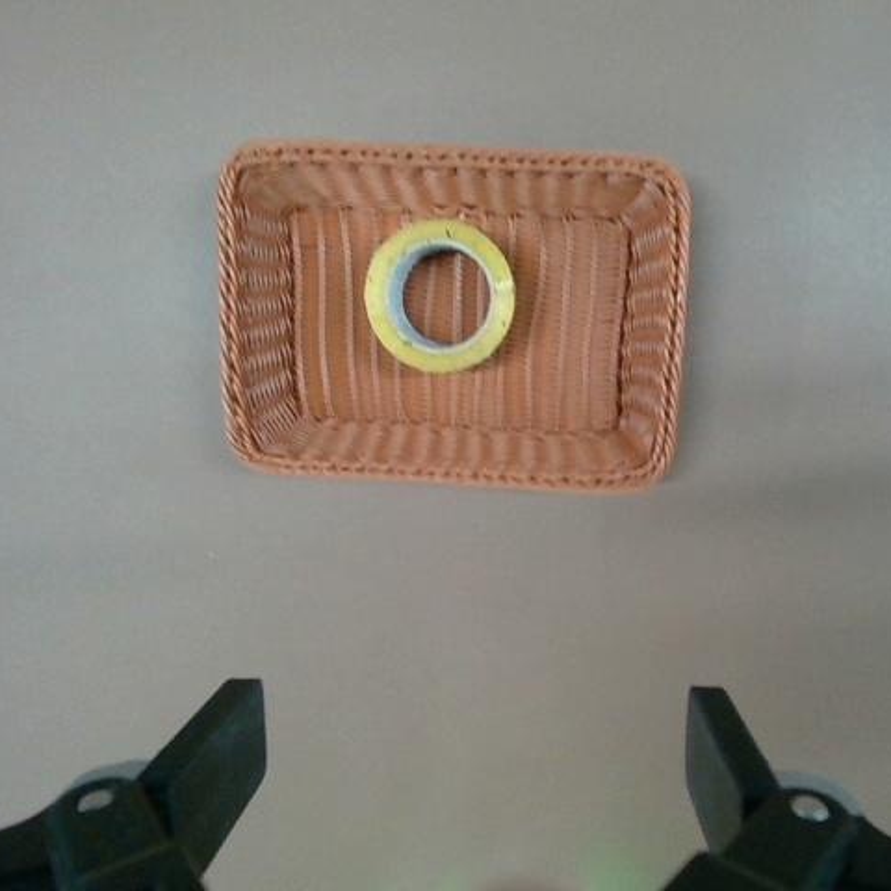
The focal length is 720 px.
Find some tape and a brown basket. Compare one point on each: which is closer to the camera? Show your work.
Tape: pixel (431, 236), depth: about 52.6 cm
Brown basket: pixel (572, 409), depth: about 59.9 cm
Comparison: 52.6 < 59.9
Closer to the camera: tape
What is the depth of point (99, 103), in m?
0.572
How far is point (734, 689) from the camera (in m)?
0.647
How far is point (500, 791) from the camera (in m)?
0.671
